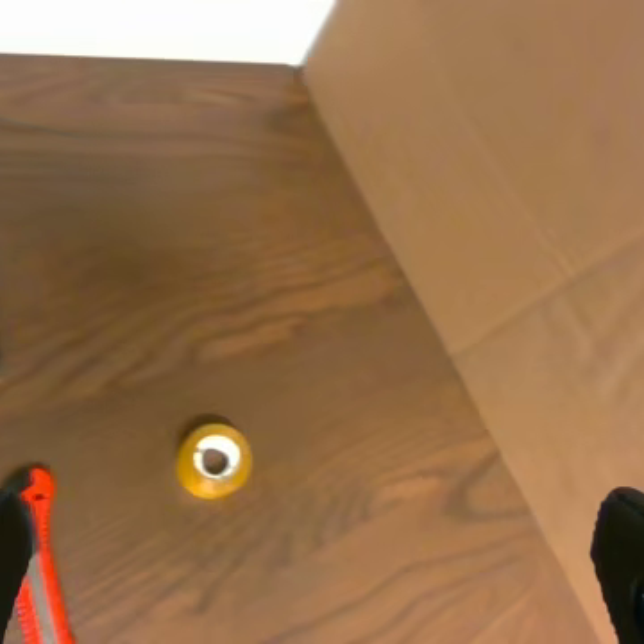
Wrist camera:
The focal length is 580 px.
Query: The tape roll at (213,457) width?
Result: 5.7 cm
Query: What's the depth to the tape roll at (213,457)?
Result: 46.5 cm
